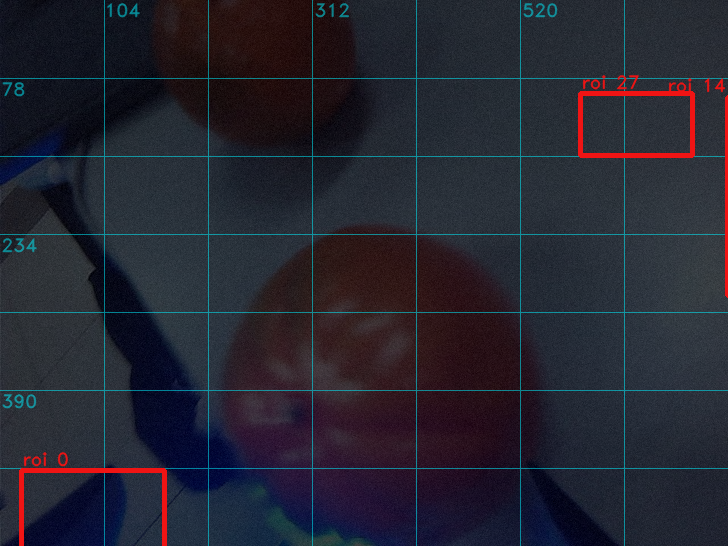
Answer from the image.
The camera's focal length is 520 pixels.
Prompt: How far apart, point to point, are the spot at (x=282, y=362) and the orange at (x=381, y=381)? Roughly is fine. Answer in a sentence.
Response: The Euclidean distance from the spot at (x=282, y=362) to the orange at (x=381, y=381) measures 2 cm.

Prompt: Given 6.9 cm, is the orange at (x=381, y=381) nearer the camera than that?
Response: No

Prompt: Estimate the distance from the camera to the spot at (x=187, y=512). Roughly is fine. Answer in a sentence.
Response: Seen from the camera, the spot at (x=187, y=512) lies at a depth of 110 cm.

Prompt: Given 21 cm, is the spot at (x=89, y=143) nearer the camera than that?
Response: No

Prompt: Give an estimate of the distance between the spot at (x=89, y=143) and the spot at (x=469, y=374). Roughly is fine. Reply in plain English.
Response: Straight-line distance, the spot at (x=89, y=143) to the spot at (x=469, y=374): 32 cm.

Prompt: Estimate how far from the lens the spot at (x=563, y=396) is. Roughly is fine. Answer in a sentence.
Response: The range from the camera to the spot at (x=563, y=396) is 15 cm.

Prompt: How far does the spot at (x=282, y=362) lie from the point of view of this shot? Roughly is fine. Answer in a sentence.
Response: The picture puts the spot at (x=282, y=362) at a depth of 11 cm.

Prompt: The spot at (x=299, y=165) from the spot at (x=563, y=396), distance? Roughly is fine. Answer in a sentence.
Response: Going straight from the spot at (x=299, y=165) to the spot at (x=563, y=396) covers 15 cm.

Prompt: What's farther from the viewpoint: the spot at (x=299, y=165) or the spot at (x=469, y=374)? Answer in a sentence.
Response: Given the spot at (x=299, y=165) and the spot at (x=469, y=374), the farther one from the lens is the spot at (x=299, y=165).

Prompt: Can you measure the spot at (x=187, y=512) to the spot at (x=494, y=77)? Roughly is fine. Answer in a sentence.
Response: A string stretched from the spot at (x=187, y=512) to the spot at (x=494, y=77) would measure 115 cm.

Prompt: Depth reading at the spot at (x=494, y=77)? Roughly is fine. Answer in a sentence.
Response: Judging by eye, the spot at (x=494, y=77) is 21 cm from the camera.

